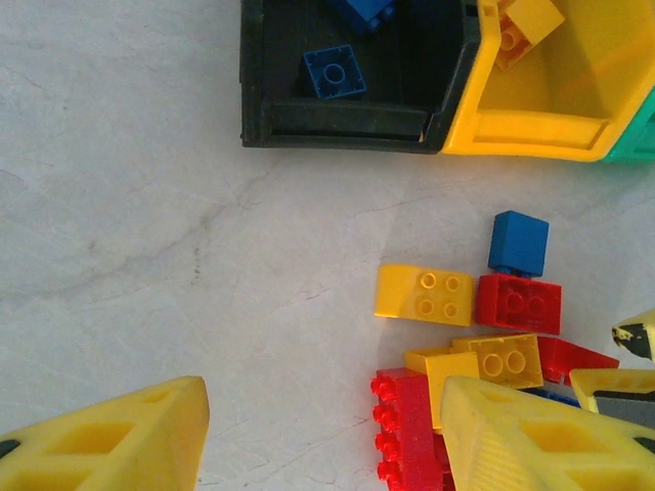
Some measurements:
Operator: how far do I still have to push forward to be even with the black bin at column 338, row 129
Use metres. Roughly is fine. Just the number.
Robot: 0.17
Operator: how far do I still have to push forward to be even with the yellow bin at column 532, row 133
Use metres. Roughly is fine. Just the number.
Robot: 0.19
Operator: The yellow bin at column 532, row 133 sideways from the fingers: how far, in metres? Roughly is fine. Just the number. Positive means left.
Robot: -0.13
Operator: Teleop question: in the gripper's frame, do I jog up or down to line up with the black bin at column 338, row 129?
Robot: up
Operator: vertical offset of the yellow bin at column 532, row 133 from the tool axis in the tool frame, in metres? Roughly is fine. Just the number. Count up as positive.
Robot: 0.03
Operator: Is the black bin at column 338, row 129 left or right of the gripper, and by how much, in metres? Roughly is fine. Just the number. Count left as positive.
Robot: -0.01
